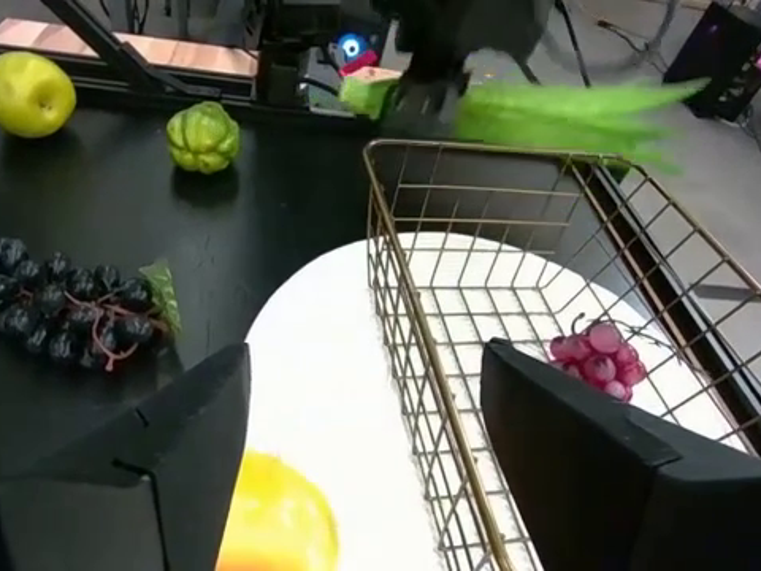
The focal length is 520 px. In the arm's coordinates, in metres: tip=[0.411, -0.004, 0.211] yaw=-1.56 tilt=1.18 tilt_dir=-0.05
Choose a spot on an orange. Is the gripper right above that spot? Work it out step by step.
Orange: at (279, 538)
Going straight down, the gripper lands: below the picture
Error right in the picture ≈ -0.011 m
Error up in the picture ≈ 0.024 m
Picture right, in the arm's axes = (cos(yaw), sin(yaw)) = (cos(-1.56), sin(-1.56)) = (0.011, -1.000)
Picture up, in the arm's axes = (-sin(yaw), cos(yaw)) = (1.000, 0.011)
Move = error right × picture right + error up × picture up = -0.011 × (0.011, -1.000) + 0.024 × (1.000, 0.011) = (0.024, 0.011) m
Goal = tip + move = (0.411, -0.004) + (0.024, 0.011) = (0.435, 0.007) m
Distance to move = √(0.024² + 0.011²) = 0.026 m
Lined up (within 0.02 m)? 0.026 ≥ 0.02, so no
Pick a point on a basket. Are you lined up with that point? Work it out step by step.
Basket: at (523, 246)
Going straight down, the gripper lands: below the picture
Error right in the picture ≈ 0.207 m
Error up in the picture ≈ 0.319 m
Picture right, in the arm's axes = (cos(yaw), sin(yaw)) = (cos(-1.56), sin(-1.56)) = (0.011, -1.000)
Picture up, in the arm's axes = (-sin(yaw), cos(yaw)) = (1.000, 0.011)
Move = error right × picture right + error up × picture up = 0.207 × (0.011, -1.000) + 0.319 × (1.000, 0.011) = (0.321, -0.203) m
Goal = tip + move = (0.411, -0.004) + (0.321, -0.203) = (0.732, -0.207) m
Distance to move = √(0.321² + (-0.203)²) = 0.380 m
Lined up (within 0.02 m)? 0.380 ≥ 0.02, so no
